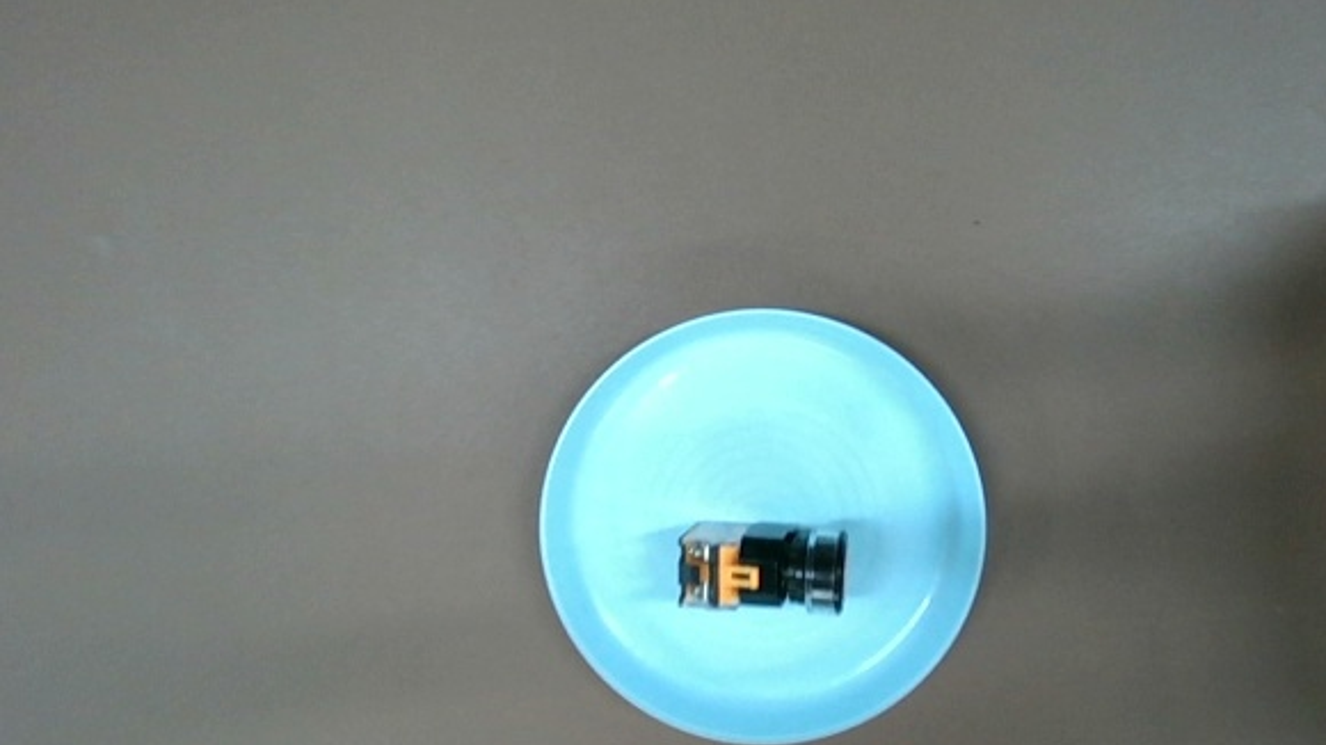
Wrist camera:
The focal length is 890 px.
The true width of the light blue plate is 186 millimetres.
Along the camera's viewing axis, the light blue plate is 377 millimetres out.
